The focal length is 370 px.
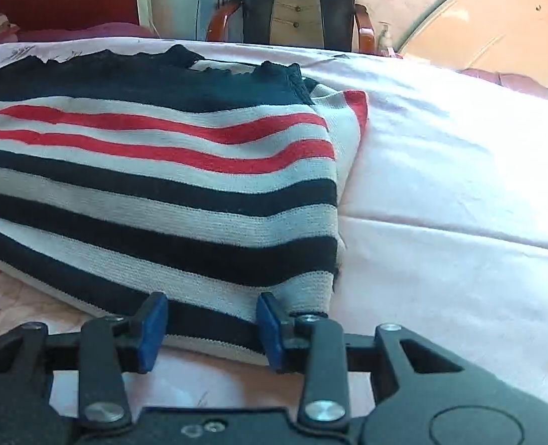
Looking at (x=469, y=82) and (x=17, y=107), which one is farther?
(x=469, y=82)

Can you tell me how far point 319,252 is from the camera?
0.176 metres

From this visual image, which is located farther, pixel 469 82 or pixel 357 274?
pixel 469 82

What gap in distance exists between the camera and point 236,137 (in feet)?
0.845

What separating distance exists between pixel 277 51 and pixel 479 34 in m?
1.440

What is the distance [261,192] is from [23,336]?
0.513ft

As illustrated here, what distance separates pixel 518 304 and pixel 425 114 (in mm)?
217

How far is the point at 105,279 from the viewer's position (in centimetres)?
17.0

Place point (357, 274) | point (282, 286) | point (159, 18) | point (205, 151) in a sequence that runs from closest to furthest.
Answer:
point (282, 286) < point (357, 274) < point (205, 151) < point (159, 18)

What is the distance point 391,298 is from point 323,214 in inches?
2.22

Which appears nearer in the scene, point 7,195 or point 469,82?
point 7,195

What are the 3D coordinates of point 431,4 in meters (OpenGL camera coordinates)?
(0.732, 0.938, -1.342)

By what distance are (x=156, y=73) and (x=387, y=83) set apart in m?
0.245

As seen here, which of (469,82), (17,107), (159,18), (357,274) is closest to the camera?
(357,274)

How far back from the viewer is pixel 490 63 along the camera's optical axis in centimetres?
138.8

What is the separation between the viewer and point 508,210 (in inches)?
9.60

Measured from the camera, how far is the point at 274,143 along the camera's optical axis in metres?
0.244

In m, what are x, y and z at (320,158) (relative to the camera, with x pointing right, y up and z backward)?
(0.028, 0.038, -0.218)

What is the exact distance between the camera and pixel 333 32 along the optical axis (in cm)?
138.1

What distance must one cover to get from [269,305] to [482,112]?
0.360m

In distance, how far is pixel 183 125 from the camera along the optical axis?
265mm

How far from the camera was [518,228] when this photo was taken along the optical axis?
23.0 centimetres

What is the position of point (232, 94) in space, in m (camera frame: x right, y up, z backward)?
(-0.033, 0.107, -0.299)
